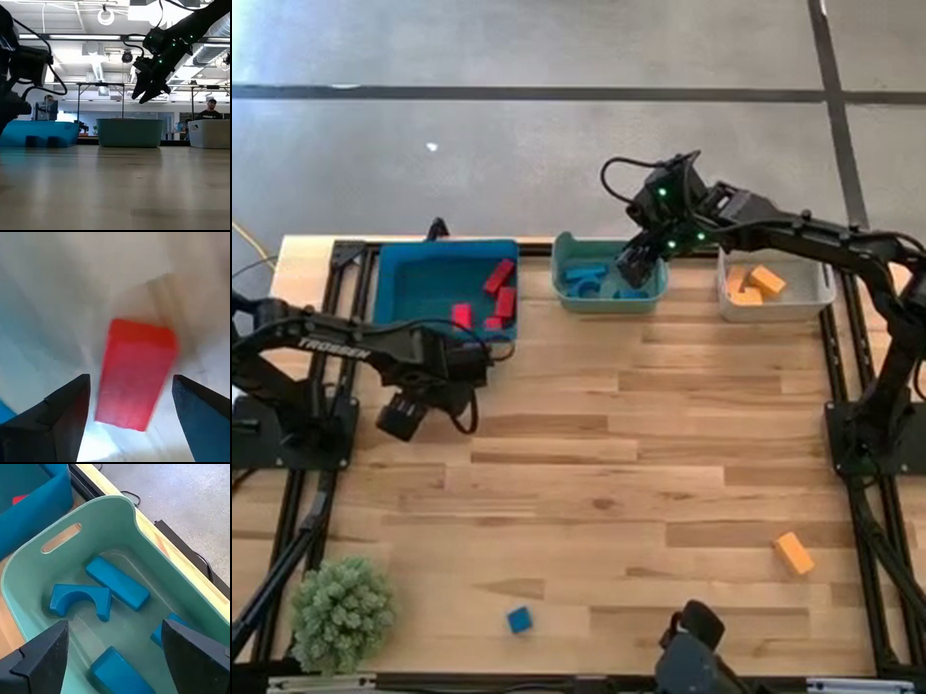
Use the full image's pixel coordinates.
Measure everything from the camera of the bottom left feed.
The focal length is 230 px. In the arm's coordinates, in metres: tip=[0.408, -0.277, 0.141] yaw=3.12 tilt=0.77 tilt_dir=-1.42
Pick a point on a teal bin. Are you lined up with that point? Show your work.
Teal bin: at (29, 568)
Where the gripper would land, going straight down: (128, 659)
Gap right in the image ≈ -0.094 m
Gap up in the image ≈ 0.084 m
Image right, in the arm's axes = (cos(yaw), sin(yaw)) = (cos(3.12), sin(3.12)) = (-1.000, 0.022)
Image up, in the arm's axes = (-sin(yaw), cos(yaw)) = (-0.022, -1.000)
Move = gap right × image right + gap up × image up = -0.094 × (-1.000, 0.022) + 0.084 × (-0.022, -1.000) = (0.092, -0.086) m
Target = tip + move = (0.408, -0.277) + (0.092, -0.086) = (0.500, -0.363) m
Length of the move = √(0.092² + (-0.086)²) = 0.126 m
Lined up (within 0.02 m)? 0.126 ≥ 0.02, so no
